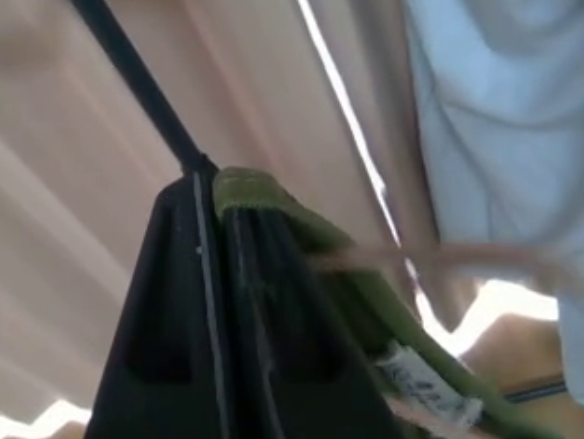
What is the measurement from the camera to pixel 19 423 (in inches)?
45.12

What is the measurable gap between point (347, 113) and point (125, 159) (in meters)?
0.268

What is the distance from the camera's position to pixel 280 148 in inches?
29.41

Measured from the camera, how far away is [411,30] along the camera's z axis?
663 millimetres

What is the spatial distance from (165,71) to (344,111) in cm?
21.9

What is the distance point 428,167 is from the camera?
0.844 meters

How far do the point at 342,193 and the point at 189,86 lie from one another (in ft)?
0.929

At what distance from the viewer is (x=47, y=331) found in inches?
36.74

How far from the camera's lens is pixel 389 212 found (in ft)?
2.956

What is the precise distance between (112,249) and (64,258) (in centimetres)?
7.0

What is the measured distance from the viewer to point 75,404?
114.4 centimetres

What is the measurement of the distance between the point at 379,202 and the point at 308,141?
0.607 feet

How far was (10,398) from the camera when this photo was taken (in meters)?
1.057

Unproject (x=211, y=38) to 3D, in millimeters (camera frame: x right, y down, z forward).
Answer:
(-80, -181, 600)

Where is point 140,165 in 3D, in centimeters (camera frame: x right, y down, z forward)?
(-18.4, -6.7, 72.4)

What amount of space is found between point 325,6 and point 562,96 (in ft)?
0.786

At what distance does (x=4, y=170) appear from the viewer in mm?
665

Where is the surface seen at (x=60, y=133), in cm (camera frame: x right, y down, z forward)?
(-26.2, -9.9, 65.6)
